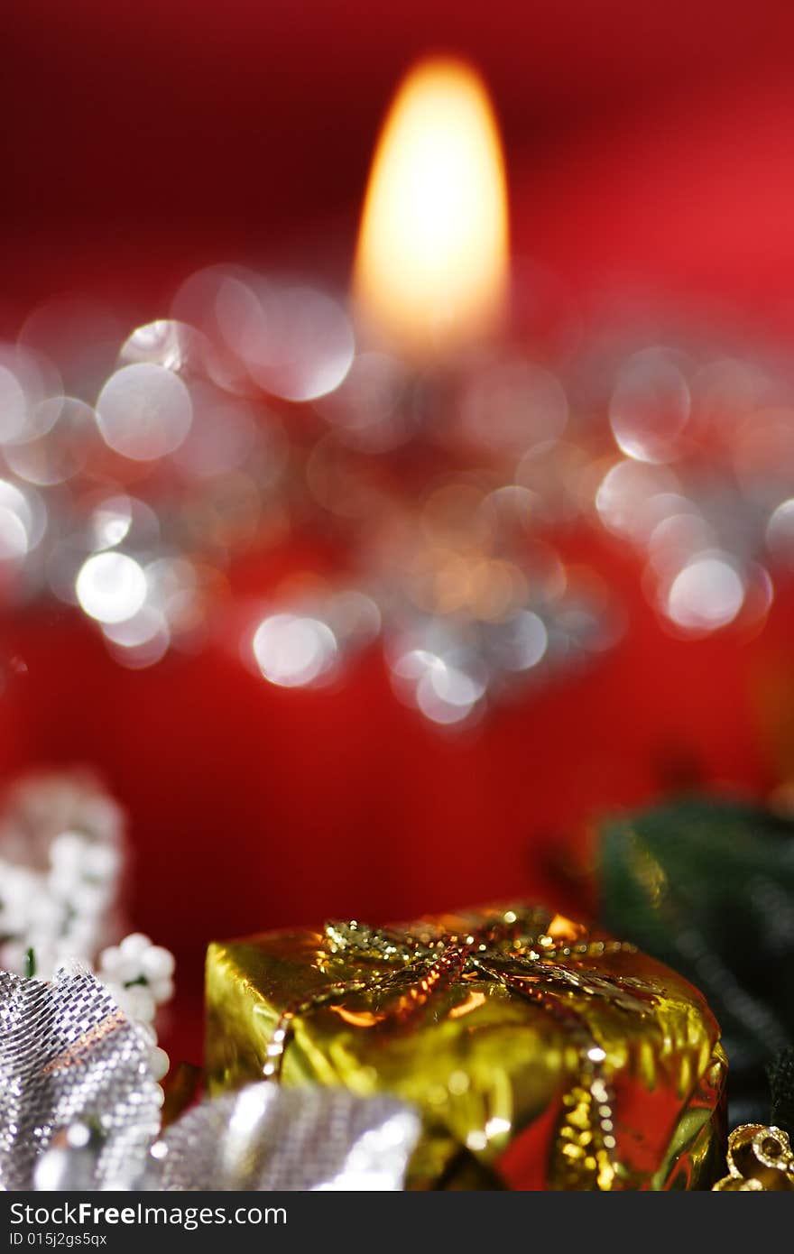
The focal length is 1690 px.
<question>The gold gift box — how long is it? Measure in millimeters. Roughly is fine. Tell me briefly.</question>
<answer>Roughly 36 millimeters.</answer>
